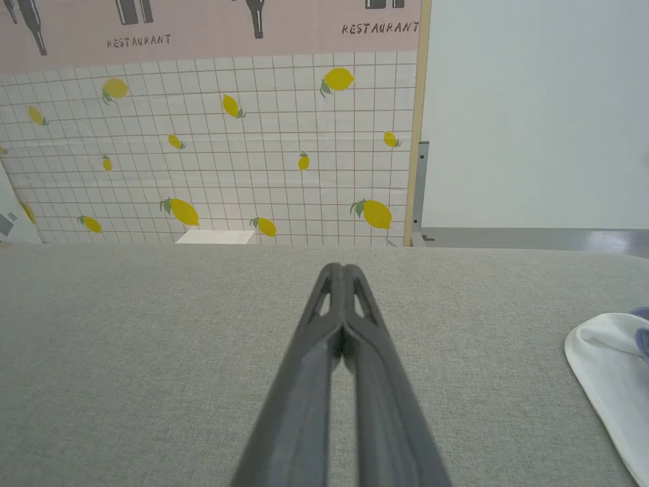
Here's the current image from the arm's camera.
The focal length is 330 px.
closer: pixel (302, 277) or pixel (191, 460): pixel (191, 460)
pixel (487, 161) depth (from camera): 1013 mm
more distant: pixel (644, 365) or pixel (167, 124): pixel (167, 124)
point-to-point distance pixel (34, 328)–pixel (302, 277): 281 mm
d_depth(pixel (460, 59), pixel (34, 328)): 559 mm
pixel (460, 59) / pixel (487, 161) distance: 306 mm
